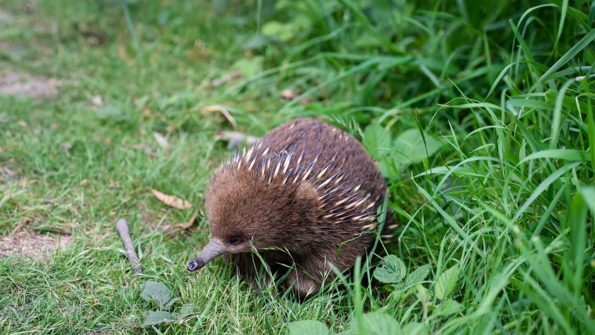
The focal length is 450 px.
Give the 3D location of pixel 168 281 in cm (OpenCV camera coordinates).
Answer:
(-54, 48, 188)

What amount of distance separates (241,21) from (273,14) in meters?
0.30

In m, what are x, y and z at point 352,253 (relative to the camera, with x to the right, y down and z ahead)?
(0.25, 0.39, 2.05)

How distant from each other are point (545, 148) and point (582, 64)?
74cm

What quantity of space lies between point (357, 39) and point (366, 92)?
1.65 ft

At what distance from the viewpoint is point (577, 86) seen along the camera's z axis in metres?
2.04

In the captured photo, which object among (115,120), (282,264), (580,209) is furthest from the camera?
(115,120)

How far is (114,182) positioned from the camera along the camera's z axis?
2500 millimetres

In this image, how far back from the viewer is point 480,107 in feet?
6.60

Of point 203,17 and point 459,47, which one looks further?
point 203,17

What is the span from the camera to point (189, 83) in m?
3.64

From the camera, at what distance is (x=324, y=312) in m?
1.90

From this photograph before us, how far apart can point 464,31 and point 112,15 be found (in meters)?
3.16

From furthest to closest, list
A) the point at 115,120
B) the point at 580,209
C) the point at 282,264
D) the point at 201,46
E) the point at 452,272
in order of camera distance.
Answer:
the point at 201,46, the point at 115,120, the point at 282,264, the point at 452,272, the point at 580,209

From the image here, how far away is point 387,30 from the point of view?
363 centimetres

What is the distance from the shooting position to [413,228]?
88.2 inches

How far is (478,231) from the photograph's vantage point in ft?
5.57

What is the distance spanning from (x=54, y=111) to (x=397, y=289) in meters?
2.56

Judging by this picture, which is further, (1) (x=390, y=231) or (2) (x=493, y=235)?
(1) (x=390, y=231)

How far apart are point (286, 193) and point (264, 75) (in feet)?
6.72

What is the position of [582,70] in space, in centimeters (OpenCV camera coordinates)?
(127, -43, 199)

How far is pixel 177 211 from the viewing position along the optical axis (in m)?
2.44

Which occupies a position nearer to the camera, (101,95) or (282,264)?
(282,264)
